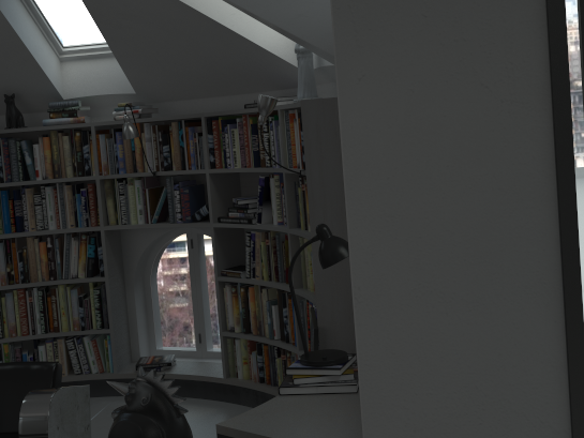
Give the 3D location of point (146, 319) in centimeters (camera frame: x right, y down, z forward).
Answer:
(-115, 80, 756)

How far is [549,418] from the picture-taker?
2.39 m

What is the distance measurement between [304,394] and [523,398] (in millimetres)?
2087

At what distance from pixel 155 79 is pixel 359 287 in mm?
4745

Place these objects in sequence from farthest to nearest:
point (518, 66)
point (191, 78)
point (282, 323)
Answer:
point (191, 78)
point (282, 323)
point (518, 66)

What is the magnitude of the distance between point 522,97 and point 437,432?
87cm

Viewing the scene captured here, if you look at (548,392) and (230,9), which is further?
(230,9)

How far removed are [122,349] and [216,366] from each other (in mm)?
760

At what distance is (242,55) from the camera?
6.16 meters

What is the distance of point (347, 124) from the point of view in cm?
239

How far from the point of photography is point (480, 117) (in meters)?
2.34

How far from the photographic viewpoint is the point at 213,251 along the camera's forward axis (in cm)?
668

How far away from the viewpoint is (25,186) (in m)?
7.14

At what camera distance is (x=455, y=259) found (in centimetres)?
238

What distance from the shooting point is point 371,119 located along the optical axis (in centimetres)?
238

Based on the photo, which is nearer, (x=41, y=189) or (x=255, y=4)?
(x=255, y=4)

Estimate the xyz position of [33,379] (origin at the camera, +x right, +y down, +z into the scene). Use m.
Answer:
(-1.43, 0.89, 5.31)

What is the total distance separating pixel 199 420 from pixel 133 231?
168 centimetres

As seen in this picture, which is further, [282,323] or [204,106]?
[204,106]

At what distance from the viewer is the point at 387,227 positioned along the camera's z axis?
2.40m

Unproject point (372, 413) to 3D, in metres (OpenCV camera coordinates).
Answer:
(0.21, 0.50, 2.46)

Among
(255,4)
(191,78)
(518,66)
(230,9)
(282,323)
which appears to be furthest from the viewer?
(191,78)

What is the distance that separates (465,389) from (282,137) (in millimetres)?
3611
